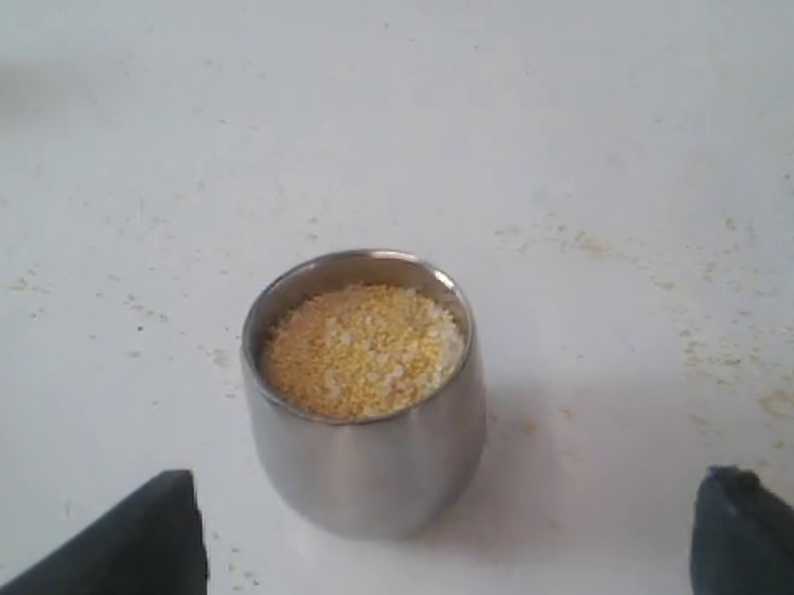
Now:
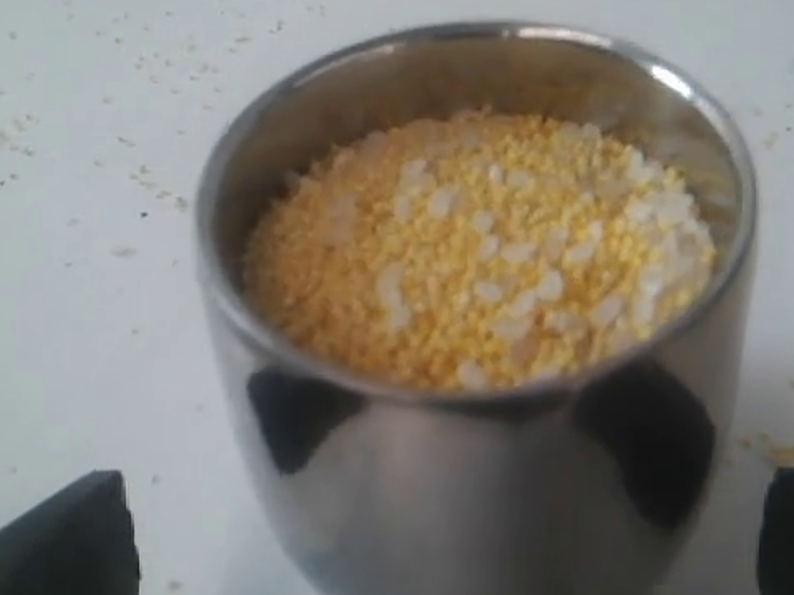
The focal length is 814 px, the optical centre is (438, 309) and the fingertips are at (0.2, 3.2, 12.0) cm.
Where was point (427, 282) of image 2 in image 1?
[345, 375]
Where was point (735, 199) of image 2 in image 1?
[467, 325]
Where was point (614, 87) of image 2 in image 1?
[418, 274]
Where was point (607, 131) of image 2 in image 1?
[418, 292]
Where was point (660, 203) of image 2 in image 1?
[442, 328]
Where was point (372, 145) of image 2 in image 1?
[307, 308]
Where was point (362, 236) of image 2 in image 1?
[313, 356]
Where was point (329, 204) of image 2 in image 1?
[294, 342]
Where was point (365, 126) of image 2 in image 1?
[302, 299]
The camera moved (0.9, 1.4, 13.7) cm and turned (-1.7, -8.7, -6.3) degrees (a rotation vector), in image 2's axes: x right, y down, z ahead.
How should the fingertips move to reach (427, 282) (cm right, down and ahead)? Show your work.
In image 1: (345, 375)
Lens distortion: small
With the camera's turn undone = (345, 375) rotated by (1.7, 8.7, 6.3) degrees = (464, 347)
Disparity in y = 347 - 282 = 65 px
Pixels from centre = 347 - 309 = 38 px
Depth = (focal length * move down - pixels from centre * move ahead) / disparity = (814 * 1.4 - 38 * 13.7) / 65 = (1139.6 - 520.6) / 65 = 619 / 65 = 9.5 cm
Right of the camera = (x - centre x) * depth / focal length = (427 - 438) * 9.5 / 814 = -0.1 cm
Down from the camera = (y - centre y) * depth / focal length = (282 - 309) * 9.5 / 814 = -0.3 cm
Offset = (right, down, depth) - fingertips = (-0.1, -0.3, 9.5) - (0.2, 3.2, 12.0) = (-0.3, -3.5, -2.5) cm
Between the fingers? no
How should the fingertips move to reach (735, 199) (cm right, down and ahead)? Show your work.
In image 1: (467, 325)
Lens distortion: small
With the camera's turn undone = (467, 325) rotated by (1.7, 8.7, 6.3) degrees = (591, 311)
Disparity in x = 591 - 735 = -144 px
Pixels from centre = 591 - 438 = 153 px
Depth = (focal length * move right - pixels from centre * move ahead) / disparity = (814 * 0.9 - 153 * 13.7) / (-144) = (732.6 - 2096.1) / (-144) = -1363.5 / (-144) = 9.5 cm
Right of the camera = (x - centre x) * depth / focal length = (735 - 438) * 9.5 / 814 = 3.5 cm
Down from the camera = (y - centre y) * depth / focal length = (199 - 309) * 9.5 / 814 = -1.3 cm
Offset = (right, down, depth) - fingertips = (3.5, -1.3, 9.5) - (0.2, 3.2, 12.0) = (3.3, -4.5, -2.5) cm
Between the fingers? no
